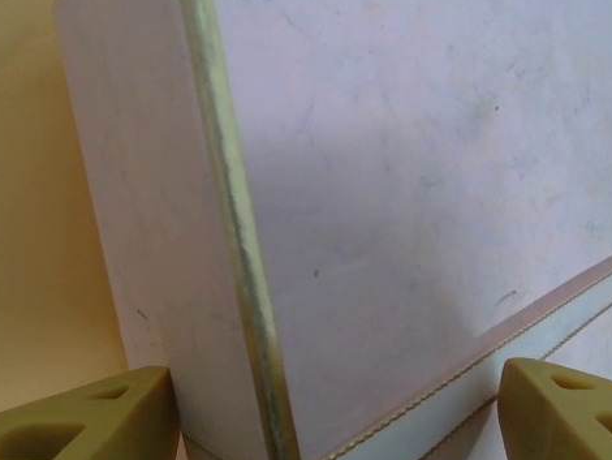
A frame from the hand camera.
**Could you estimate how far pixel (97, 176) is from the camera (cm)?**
10.7 cm.

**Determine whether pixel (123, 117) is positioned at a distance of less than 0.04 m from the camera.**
No.

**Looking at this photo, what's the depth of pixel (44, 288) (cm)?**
13.1 cm.

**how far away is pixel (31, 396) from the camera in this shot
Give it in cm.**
12.9 cm.

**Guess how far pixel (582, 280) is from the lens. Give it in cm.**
11.6 cm.

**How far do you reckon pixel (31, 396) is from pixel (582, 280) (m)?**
0.135 m.

